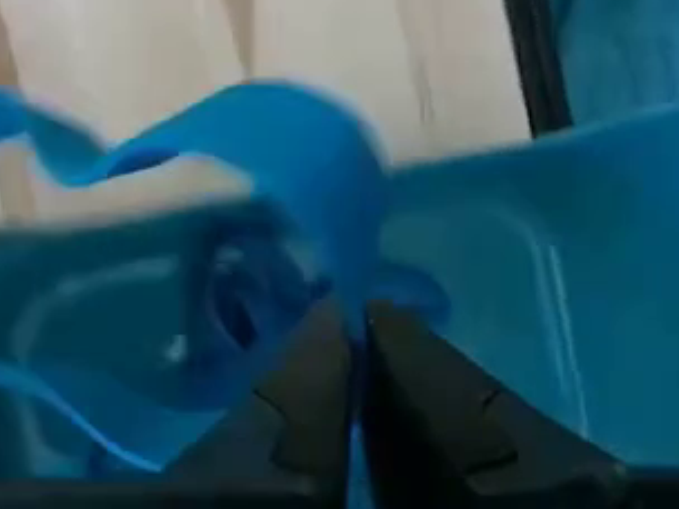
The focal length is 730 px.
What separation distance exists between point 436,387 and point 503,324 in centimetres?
25.7

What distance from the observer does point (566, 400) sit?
0.33m

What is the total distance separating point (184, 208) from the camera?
28.6 centimetres

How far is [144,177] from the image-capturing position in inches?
11.07

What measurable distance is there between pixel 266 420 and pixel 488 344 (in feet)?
0.88

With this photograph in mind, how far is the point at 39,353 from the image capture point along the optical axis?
0.27 m

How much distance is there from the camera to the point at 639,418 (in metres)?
0.31

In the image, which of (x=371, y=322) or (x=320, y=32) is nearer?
(x=371, y=322)

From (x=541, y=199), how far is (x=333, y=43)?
109 mm

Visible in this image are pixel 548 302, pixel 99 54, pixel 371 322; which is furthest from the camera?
pixel 548 302

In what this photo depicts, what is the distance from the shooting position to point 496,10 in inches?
12.77

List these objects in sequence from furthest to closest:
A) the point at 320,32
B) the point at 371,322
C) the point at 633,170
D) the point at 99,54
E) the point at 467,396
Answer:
the point at 320,32 > the point at 99,54 > the point at 633,170 > the point at 371,322 > the point at 467,396

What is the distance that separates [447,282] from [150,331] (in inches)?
5.00

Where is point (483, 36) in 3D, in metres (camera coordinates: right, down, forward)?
(0.064, -0.098, 0.323)

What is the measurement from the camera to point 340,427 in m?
0.07

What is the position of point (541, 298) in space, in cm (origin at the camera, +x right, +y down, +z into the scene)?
(8.8, 1.9, 32.7)

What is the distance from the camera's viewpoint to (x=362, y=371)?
3.55 inches

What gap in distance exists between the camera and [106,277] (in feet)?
0.91

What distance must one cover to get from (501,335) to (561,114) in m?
0.10

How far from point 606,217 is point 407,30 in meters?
0.11

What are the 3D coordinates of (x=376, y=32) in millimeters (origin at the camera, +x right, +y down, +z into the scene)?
(16, -96, 308)

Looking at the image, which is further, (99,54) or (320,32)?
(320,32)

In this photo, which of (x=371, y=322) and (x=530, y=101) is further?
(x=530, y=101)
